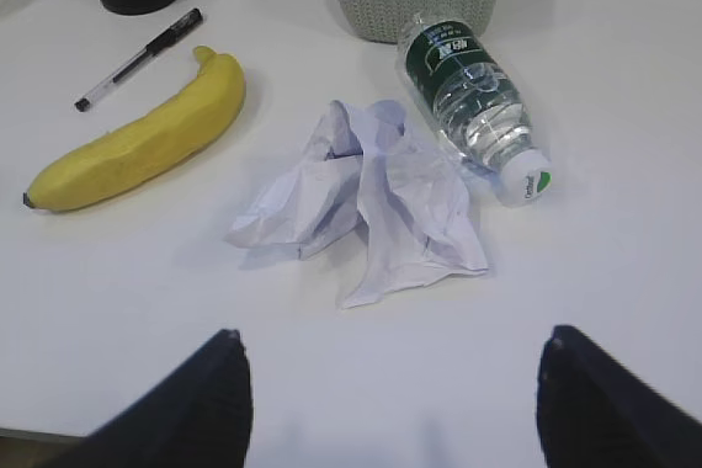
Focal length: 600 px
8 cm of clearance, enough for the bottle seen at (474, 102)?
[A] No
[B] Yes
B
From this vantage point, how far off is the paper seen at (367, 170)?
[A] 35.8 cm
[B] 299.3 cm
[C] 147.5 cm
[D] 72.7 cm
A
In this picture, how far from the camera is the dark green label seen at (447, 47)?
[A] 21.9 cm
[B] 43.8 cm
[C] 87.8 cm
B
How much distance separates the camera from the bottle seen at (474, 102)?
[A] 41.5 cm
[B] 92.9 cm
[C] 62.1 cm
A
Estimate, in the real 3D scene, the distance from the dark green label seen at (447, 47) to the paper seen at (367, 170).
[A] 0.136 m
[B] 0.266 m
A
